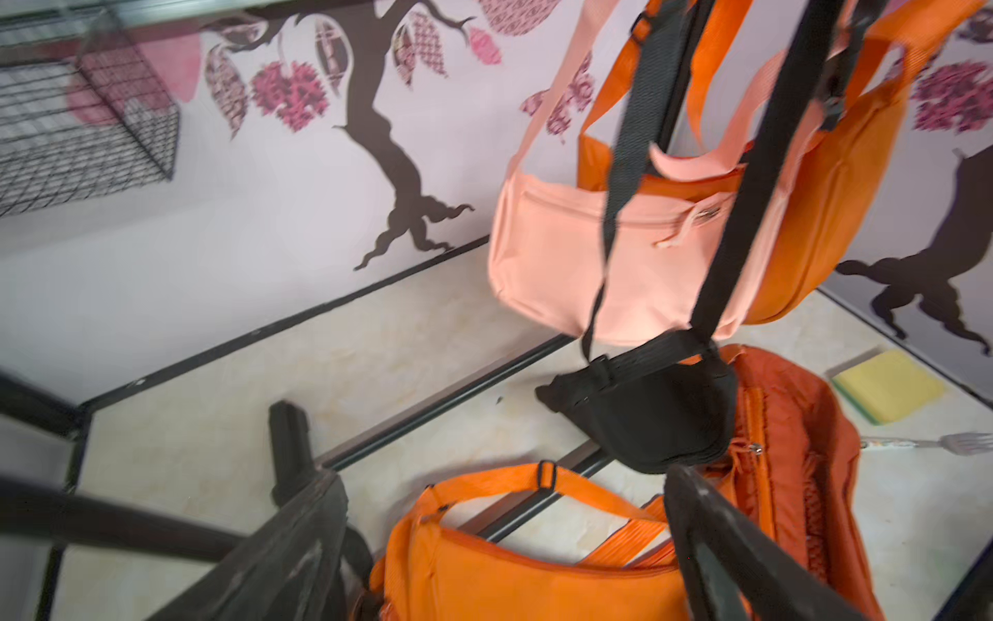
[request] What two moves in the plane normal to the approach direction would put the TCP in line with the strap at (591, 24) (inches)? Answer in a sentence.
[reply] That's 2.2 inches to the right and 5.2 inches up.
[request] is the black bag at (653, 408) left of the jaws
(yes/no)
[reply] No.
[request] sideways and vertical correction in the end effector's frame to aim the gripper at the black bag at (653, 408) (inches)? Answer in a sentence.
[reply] In the gripper's own frame, pointing the fingers straight at the black bag at (653, 408) calls for a shift of 7.8 inches to the right and 9.2 inches down.
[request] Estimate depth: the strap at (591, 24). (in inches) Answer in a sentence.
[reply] It's 8.3 inches away.
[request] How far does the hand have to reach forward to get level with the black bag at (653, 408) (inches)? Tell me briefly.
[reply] 11.0 inches ahead.
